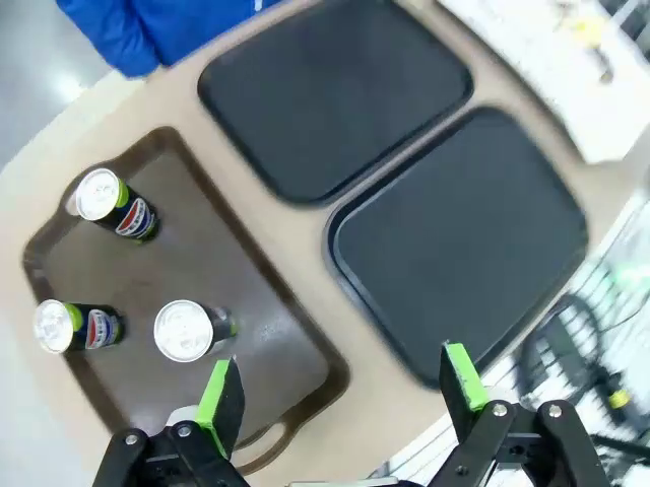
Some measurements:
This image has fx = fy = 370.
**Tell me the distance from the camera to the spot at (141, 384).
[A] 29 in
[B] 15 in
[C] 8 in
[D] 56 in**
[B]

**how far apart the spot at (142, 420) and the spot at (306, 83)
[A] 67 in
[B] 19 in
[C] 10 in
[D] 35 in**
[B]

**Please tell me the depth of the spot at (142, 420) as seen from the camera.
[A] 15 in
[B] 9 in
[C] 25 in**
[A]

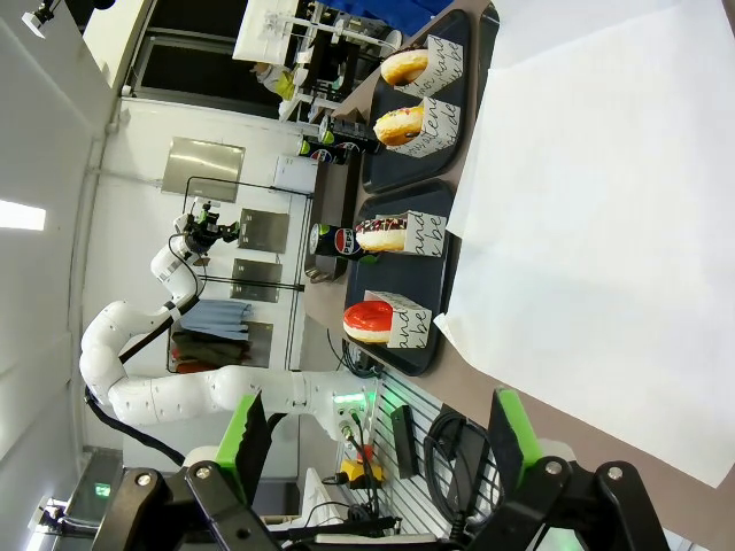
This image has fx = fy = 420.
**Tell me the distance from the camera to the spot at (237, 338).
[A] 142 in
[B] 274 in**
[A]

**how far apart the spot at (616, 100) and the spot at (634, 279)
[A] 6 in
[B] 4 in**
[A]

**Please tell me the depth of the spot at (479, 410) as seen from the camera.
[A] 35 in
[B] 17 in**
[B]

